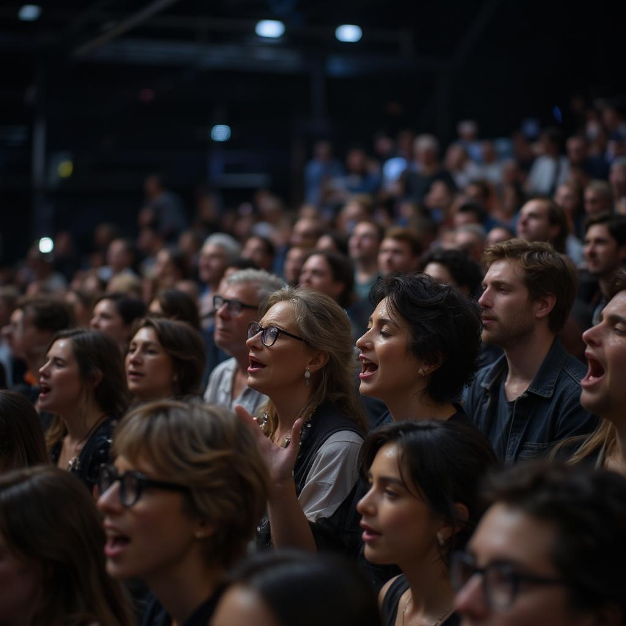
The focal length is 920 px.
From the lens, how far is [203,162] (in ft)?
44.4

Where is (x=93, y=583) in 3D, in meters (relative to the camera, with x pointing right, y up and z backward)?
(-0.53, -0.66, -2.23)

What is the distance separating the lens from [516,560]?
152 cm

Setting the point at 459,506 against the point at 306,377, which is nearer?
the point at 459,506

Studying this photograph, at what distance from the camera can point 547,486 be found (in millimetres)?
1598

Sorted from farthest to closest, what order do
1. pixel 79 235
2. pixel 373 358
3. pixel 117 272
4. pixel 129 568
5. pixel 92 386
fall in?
pixel 79 235, pixel 117 272, pixel 92 386, pixel 373 358, pixel 129 568

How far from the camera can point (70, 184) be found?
1252 centimetres

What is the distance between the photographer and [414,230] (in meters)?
6.88

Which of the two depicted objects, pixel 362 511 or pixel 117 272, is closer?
pixel 362 511

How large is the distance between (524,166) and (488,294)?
7.07 meters

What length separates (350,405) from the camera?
132 inches

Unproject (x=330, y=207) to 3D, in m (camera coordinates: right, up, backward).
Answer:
(0.20, 1.21, -10.55)

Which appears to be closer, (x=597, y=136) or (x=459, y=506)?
(x=459, y=506)

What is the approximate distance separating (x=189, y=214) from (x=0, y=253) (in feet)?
9.17

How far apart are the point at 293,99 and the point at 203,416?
11.9 m

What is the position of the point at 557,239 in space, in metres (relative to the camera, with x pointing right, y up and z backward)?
(1.44, 0.44, -5.42)

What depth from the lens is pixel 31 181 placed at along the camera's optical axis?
12.5 metres

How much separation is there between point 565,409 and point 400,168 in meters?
8.60

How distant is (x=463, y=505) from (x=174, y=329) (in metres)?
2.44

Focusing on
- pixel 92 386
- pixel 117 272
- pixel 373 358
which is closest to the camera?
pixel 373 358

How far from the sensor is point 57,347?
4.12m

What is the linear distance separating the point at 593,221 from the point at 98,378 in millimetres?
2798

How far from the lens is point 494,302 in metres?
3.59
